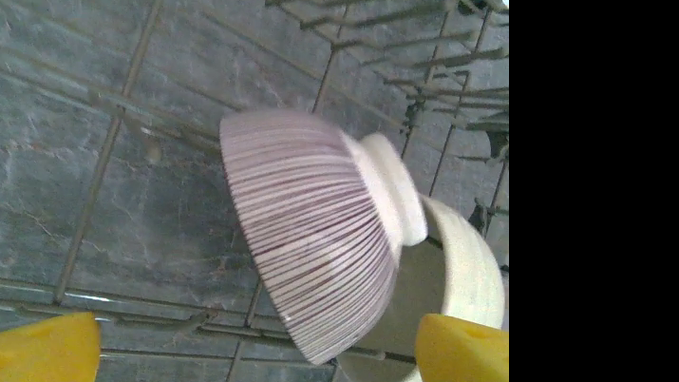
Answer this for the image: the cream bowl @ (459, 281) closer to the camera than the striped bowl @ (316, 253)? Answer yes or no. no
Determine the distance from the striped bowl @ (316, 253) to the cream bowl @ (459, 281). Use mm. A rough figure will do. 99
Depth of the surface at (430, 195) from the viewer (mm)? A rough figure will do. 355
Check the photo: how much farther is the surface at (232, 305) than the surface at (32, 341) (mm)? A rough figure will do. 188
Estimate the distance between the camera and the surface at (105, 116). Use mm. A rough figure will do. 207
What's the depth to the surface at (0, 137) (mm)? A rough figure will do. 185
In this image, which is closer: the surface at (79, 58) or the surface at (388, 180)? surface at (388, 180)
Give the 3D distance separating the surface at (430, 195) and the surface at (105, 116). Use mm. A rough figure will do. 297
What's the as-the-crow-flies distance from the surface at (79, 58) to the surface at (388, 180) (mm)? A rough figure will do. 169
